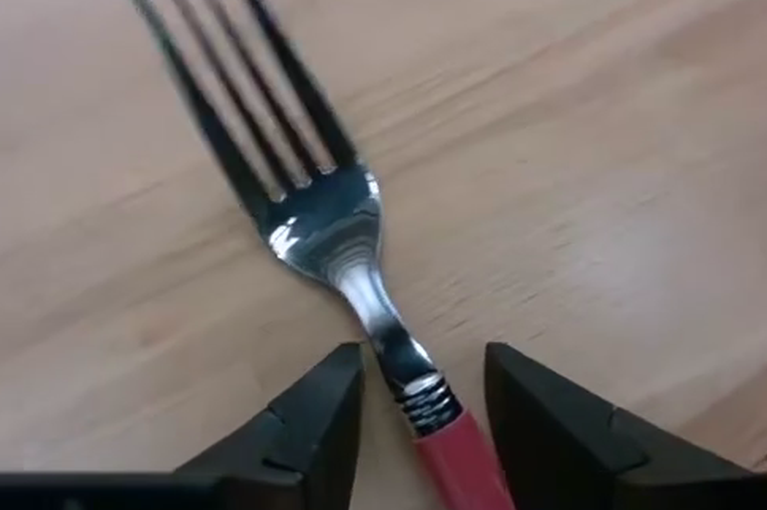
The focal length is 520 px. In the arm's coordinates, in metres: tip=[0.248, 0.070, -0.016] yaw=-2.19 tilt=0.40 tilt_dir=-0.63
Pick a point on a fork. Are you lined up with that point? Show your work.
Fork: at (320, 225)
Going straight down, the gripper lands at: (429, 367)
Offset right in the picture ≈ -0.022 m
Offset up in the picture ≈ 0.030 m
Picture right, in the arm's axes = (cos(yaw), sin(yaw)) = (cos(-2.19), sin(-2.19)) = (-0.580, -0.814)
Picture up, in the arm's axes = (-sin(yaw), cos(yaw)) = (0.814, -0.580)
Move = offset right × picture right + offset up × picture up = -0.022 × (-0.580, -0.814) + 0.030 × (0.814, -0.580) = (0.037, 0.001) m
New position = tip + move = (0.248, 0.070) + (0.037, 0.001) = (0.285, 0.071) m
Length of the move = √(0.037² + 0.001²) = 0.037 m
Lined up (within 0.02 m)? 0.037 ≥ 0.02, so no
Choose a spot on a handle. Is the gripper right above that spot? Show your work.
Handle: at (458, 456)
Going straight down, the gripper lands at: (429, 367)
Offset right in the picture ≈ 0.005 m
Offset up in the picture ≈ -0.017 m
Picture right, in the arm's axes = (cos(yaw), sin(yaw)) = (cos(-2.19), sin(-2.19)) = (-0.580, -0.814)
Picture up, in the arm's axes = (-sin(yaw), cos(yaw)) = (0.814, -0.580)
Move = offset right × picture right + offset up × picture up = 0.005 × (-0.580, -0.814) + (-0.017) × (0.814, -0.580) = (-0.017, 0.006) m
New position = tip + move = (0.248, 0.070) + (-0.017, 0.006) = (0.231, 0.076) m
Length of the move = √((-0.017)² + 0.006²) = 0.018 m
Lined up (within 0.02 m)? 0.018 < 0.02, so yes
